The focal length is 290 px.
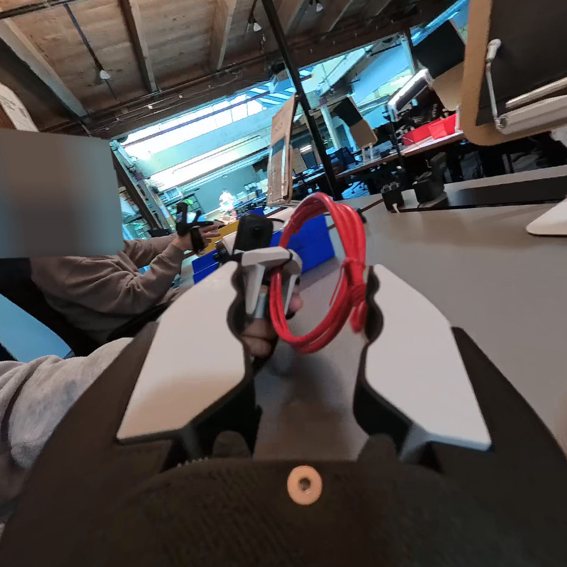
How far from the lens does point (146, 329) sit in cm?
9.2

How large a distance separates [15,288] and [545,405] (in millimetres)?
1261

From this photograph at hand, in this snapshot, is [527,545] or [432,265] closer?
[527,545]

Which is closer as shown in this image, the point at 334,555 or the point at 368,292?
the point at 334,555

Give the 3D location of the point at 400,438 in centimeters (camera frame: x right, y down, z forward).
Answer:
(2.7, 3.5, 6.5)

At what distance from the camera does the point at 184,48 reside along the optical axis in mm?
4902

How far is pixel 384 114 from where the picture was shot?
6.935 feet

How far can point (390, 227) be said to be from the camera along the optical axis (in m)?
0.621

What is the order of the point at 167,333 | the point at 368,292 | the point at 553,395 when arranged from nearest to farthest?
1. the point at 167,333
2. the point at 368,292
3. the point at 553,395

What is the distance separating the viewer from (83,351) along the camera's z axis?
42.41 inches

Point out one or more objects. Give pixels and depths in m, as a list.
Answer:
- blue bin (316, 242): 0.588 m

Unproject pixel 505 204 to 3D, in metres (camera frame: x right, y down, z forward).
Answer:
(0.375, -0.132, 0.464)

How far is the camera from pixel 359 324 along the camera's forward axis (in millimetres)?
167

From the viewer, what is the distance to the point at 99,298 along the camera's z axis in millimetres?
975

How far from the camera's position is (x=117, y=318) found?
1.042 m

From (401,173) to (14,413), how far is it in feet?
2.684

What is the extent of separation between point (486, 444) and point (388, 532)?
30 millimetres

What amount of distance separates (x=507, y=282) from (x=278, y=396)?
0.260 m
